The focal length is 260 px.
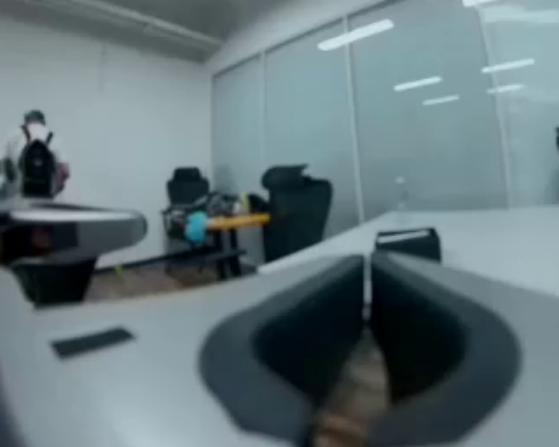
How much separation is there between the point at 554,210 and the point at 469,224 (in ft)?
1.436

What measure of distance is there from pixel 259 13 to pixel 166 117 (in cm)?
178.6

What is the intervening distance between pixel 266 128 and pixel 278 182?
140.7 cm

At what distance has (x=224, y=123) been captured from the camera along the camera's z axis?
10.576 feet

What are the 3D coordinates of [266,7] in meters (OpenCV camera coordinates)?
(-0.319, -2.368, 2.392)

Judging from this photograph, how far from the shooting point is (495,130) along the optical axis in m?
1.155

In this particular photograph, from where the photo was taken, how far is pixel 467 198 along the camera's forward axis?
1406mm

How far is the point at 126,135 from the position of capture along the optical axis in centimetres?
311.6

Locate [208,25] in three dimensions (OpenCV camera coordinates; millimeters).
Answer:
(-1286, -2828, 3345)

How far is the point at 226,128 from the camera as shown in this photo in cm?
320.7

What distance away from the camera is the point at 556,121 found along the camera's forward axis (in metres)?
0.871

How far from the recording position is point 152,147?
130.13 inches

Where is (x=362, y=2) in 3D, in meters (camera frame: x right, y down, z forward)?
(0.580, -1.782, 1.562)

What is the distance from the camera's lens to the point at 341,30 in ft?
5.805

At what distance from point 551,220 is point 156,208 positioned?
375.5 cm

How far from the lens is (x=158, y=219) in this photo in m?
3.459

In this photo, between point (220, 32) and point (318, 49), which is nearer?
point (318, 49)

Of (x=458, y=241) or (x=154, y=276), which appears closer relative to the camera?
(x=458, y=241)

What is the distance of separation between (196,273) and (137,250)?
874mm

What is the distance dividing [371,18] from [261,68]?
1.385m

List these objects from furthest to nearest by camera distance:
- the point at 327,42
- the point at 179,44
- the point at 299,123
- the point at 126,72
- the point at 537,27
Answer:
the point at 179,44 → the point at 126,72 → the point at 299,123 → the point at 327,42 → the point at 537,27

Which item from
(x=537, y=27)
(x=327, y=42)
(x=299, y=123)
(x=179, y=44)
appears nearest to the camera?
(x=537, y=27)

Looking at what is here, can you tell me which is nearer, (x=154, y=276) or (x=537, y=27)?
(x=537, y=27)
